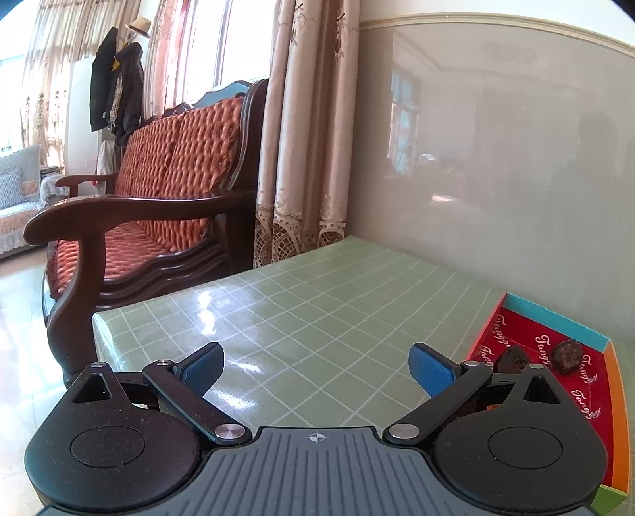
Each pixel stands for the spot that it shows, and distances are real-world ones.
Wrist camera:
A straight line from point (116, 219) to point (124, 245) would be 499 mm long.
For point (566, 233) versus point (347, 64), the deeper object is point (347, 64).
Comparing how far point (124, 245) and point (137, 186) are from the camera, the farther is point (137, 186).
The depth of point (116, 219) is 468 mm.
Point (420, 359) sits 121 mm from the camera.
Seen from the camera, point (507, 285) lies at a depth of 482 mm.
